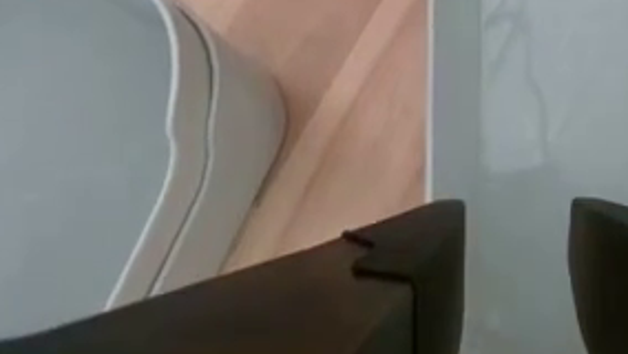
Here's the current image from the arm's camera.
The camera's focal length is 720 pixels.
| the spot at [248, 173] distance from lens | 247mm. |
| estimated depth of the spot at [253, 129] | 234mm. |
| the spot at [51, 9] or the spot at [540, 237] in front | The spot at [540, 237]. |
